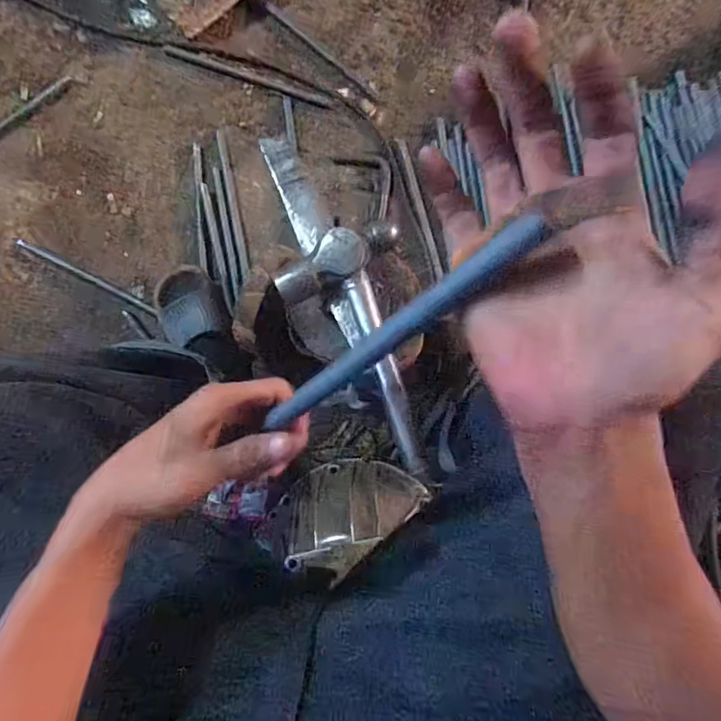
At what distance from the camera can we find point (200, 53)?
0.92 metres

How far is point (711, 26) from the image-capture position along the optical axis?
904 mm

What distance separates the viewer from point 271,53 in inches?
35.92

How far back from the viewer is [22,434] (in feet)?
2.00

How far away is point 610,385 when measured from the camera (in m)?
0.18

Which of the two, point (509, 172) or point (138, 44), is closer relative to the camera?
point (509, 172)

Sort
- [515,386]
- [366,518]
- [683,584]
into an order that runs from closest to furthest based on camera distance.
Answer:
[515,386] < [683,584] < [366,518]

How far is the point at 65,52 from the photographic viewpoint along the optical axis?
0.93 m

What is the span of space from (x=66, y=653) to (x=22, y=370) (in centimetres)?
40.8

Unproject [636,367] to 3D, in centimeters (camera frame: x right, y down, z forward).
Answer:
(10.2, 0.2, 17.6)

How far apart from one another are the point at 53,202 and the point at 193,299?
0.36m

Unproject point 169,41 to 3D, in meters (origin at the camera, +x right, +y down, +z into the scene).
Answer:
(-0.370, -0.623, 0.928)

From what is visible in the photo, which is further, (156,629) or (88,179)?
(88,179)

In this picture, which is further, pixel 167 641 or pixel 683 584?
pixel 167 641

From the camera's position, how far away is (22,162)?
3.017 feet

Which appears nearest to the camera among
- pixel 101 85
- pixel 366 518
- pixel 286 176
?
pixel 286 176

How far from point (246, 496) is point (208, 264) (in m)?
0.42

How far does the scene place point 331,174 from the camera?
90.7 centimetres

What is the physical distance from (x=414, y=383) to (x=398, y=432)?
0.169ft

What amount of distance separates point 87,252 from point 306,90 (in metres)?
0.51

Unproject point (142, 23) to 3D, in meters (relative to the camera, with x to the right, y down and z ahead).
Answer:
(-0.422, -0.656, 0.926)

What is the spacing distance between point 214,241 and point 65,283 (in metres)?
0.29

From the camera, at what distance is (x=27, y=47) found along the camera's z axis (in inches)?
36.74
